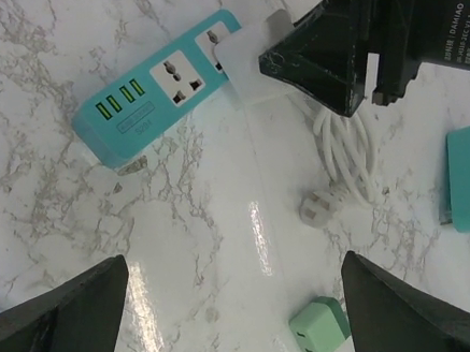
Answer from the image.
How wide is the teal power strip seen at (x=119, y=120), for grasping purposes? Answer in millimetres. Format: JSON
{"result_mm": 47}
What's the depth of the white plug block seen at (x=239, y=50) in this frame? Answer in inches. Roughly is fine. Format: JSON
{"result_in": 12}
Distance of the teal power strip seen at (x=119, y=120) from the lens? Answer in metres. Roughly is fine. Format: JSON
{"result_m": 0.29}
